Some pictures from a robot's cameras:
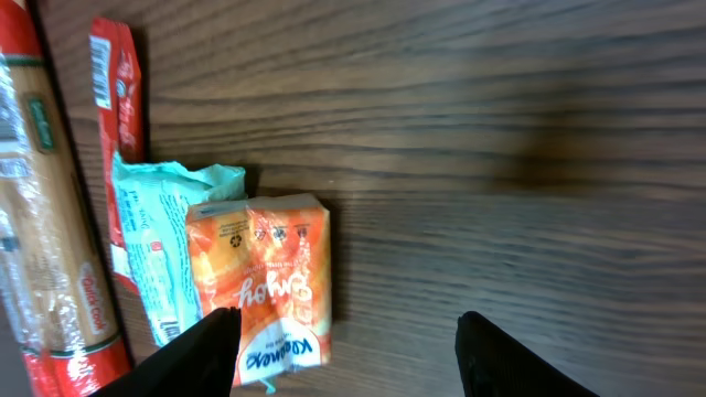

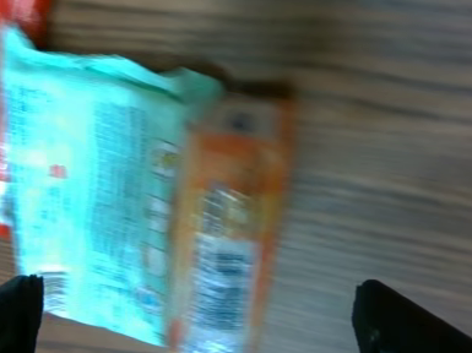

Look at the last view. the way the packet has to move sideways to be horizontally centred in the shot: right.
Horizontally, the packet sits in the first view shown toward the left.
